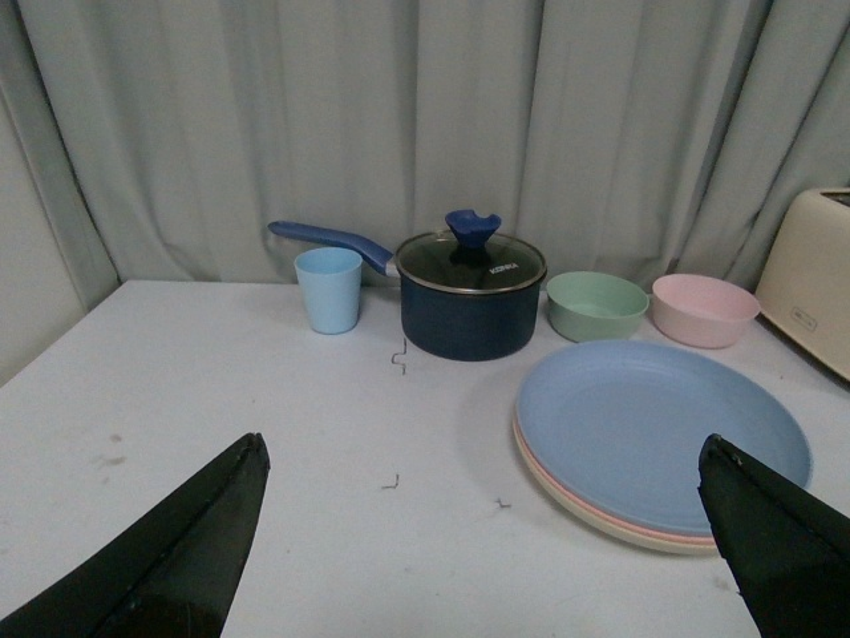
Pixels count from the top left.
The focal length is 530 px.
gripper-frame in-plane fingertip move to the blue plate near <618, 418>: right by 17.0 cm, down by 24.7 cm
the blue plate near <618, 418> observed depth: 48.7 cm
